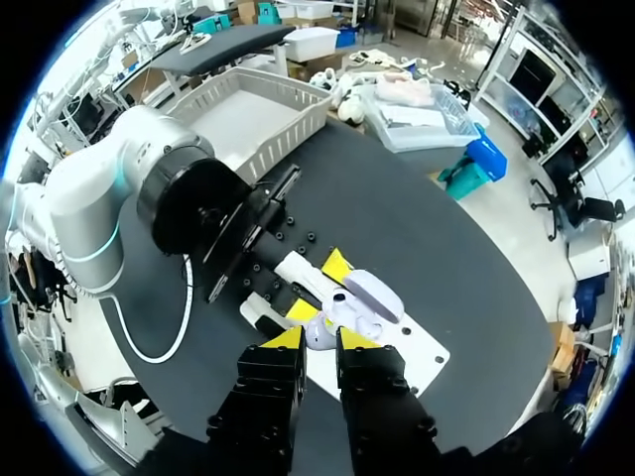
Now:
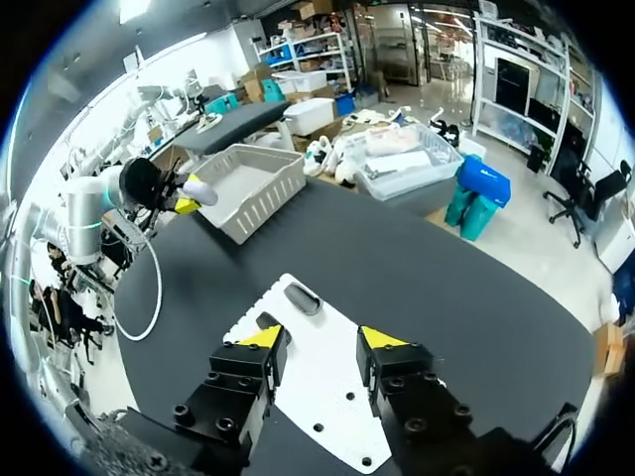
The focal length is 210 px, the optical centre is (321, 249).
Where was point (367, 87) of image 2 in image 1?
[374, 26]
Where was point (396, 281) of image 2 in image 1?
[419, 252]
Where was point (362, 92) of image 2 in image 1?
[367, 29]
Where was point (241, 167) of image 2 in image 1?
[240, 92]
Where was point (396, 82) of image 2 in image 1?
[404, 28]
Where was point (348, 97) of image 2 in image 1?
[351, 31]
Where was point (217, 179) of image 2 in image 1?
[214, 106]
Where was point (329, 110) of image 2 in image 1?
[333, 41]
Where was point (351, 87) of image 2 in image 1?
[356, 22]
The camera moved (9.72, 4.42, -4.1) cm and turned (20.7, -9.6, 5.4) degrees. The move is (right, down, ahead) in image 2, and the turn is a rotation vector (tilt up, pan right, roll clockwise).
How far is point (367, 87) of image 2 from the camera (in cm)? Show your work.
In image 1: (374, 26)
Lens distortion: too large to triangulate
Depth ≈ 268.0 cm
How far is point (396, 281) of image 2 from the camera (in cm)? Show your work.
In image 1: (419, 252)
Lens distortion: too large to triangulate
Depth ≈ 30.3 cm
